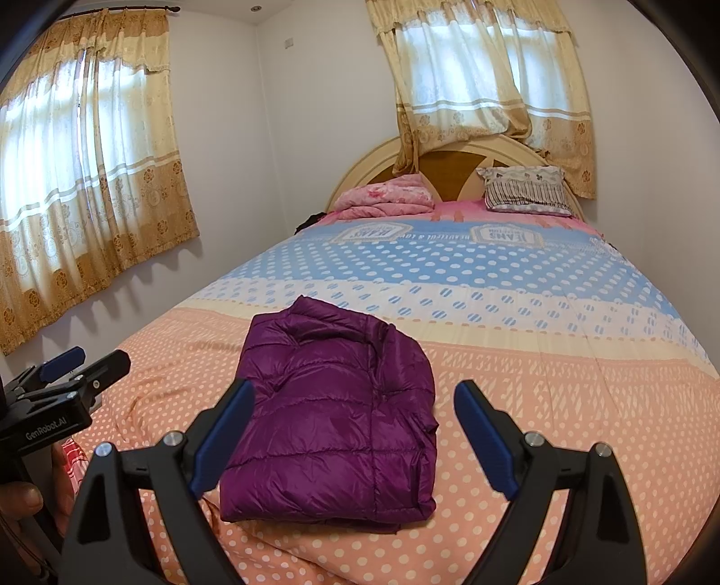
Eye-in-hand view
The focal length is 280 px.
Prompt: For this image, determine the depth of pixel 368,433.
a) 24.7 cm b) 15.5 cm
Response: a

Prompt: From the camera, how far is pixel 215,344?
a) 132.8 cm b) 86.0 cm c) 205.1 cm d) 55.7 cm
Response: d

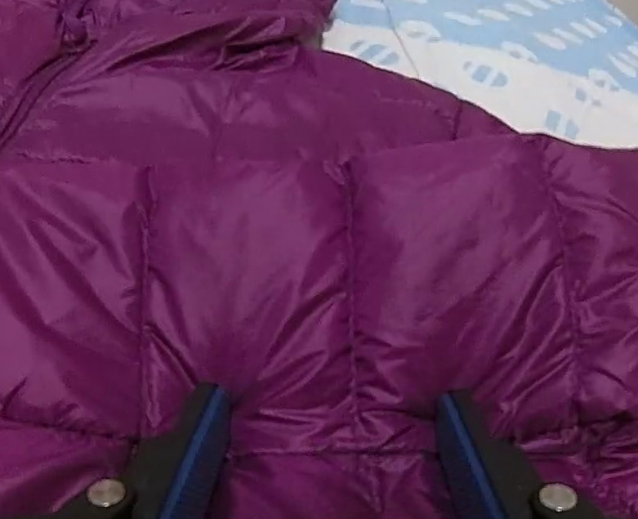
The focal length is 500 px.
Prompt: For this image, determine the depth of pixel 328,403.
a) 20.5 cm b) 11.3 cm c) 37.0 cm
Response: b

Prompt: From the camera, how far is pixel 68,278?
a) 5.6 cm b) 11.5 cm c) 23.6 cm d) 2.7 cm
Response: b

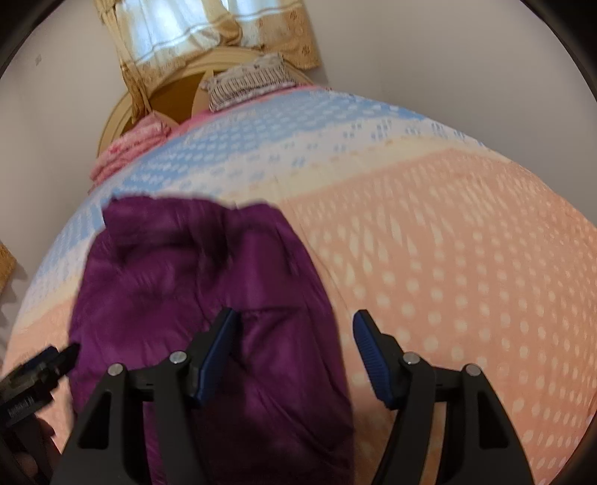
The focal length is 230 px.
Prompt: For this image, determine the depth of pixel 284,176.
a) 46.0 cm b) 32.3 cm c) 65.5 cm
Response: b

Prompt: From the camera, how far is pixel 264,369?
a) 4.5 cm b) 6.9 cm c) 16.1 cm d) 10.5 cm
Response: d

